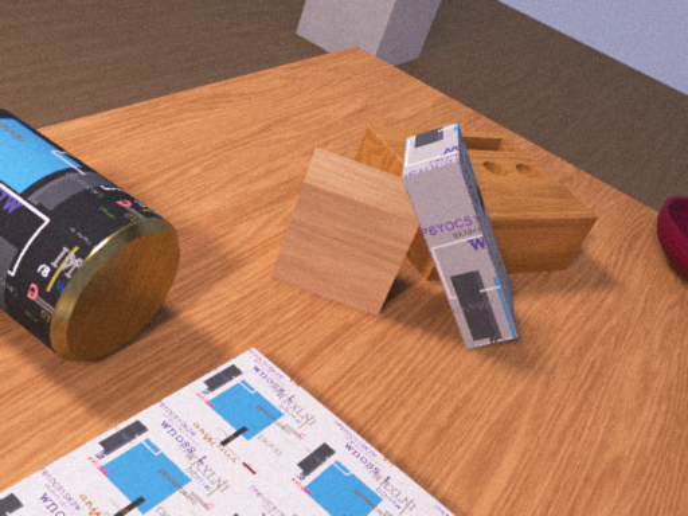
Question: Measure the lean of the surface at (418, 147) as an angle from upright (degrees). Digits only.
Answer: 50

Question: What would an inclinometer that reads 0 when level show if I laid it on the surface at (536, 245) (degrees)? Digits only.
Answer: 90

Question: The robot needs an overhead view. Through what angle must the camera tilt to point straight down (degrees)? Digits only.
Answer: 57

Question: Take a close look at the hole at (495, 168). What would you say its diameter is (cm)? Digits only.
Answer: 2

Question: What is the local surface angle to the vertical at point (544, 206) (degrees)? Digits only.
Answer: 90

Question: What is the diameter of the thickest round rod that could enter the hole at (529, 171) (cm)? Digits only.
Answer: 2

